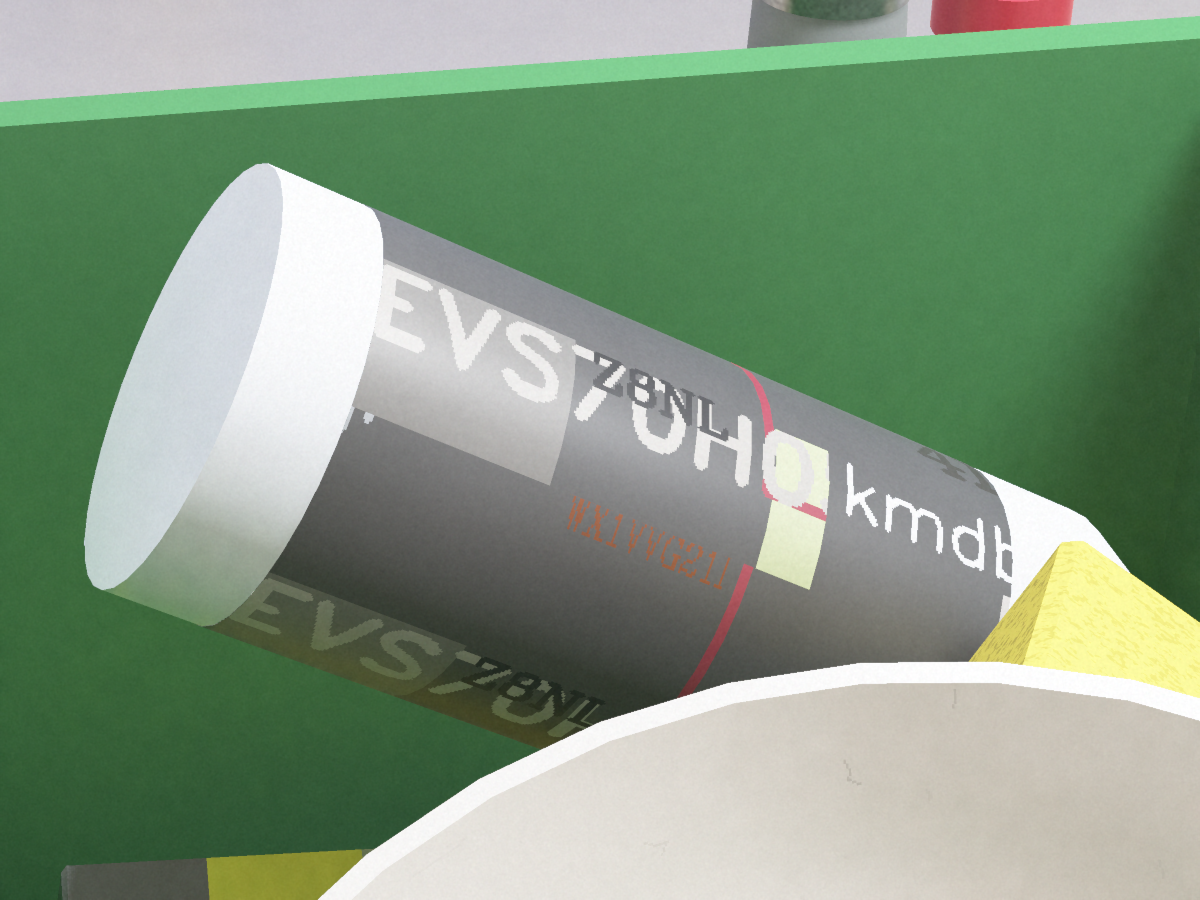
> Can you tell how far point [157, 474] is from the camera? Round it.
roughly 39 centimeters
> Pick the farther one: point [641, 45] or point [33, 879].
point [641, 45]
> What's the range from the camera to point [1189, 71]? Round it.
roughly 51 centimeters
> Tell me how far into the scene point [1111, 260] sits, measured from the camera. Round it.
roughly 53 centimeters
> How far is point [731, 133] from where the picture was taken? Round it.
roughly 50 centimeters
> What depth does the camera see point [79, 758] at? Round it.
roughly 54 centimeters
